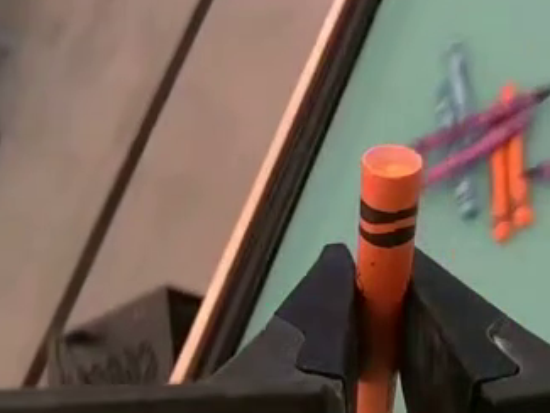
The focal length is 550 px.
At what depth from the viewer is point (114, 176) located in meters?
2.02

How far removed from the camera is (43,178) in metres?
2.29

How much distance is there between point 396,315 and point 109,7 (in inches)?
106.25

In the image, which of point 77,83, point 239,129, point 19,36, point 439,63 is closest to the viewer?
point 439,63

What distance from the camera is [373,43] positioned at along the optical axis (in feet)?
1.26

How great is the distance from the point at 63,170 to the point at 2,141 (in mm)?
574

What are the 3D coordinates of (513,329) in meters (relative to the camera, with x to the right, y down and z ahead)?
(0.031, 0.016, 0.070)

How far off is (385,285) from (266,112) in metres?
1.62

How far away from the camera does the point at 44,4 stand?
2903mm

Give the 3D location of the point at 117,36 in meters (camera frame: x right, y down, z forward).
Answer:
(-0.665, -0.726, 2.364)

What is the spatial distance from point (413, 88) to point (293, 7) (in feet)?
5.13

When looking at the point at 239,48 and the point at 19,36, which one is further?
the point at 19,36

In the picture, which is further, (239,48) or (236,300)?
(239,48)

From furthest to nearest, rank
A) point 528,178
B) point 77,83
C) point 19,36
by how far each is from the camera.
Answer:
point 19,36
point 77,83
point 528,178

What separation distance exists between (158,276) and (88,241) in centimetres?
41.0

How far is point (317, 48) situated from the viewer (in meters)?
0.39

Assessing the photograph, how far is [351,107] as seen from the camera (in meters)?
0.37

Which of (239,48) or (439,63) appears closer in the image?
(439,63)

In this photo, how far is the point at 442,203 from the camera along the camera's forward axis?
0.31m

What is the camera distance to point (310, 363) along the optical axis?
0.06 metres

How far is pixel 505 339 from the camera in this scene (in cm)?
6.7

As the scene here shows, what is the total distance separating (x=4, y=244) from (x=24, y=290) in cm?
28.8

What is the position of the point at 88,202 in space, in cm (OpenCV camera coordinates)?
(-67.0, -1.8, 206.1)
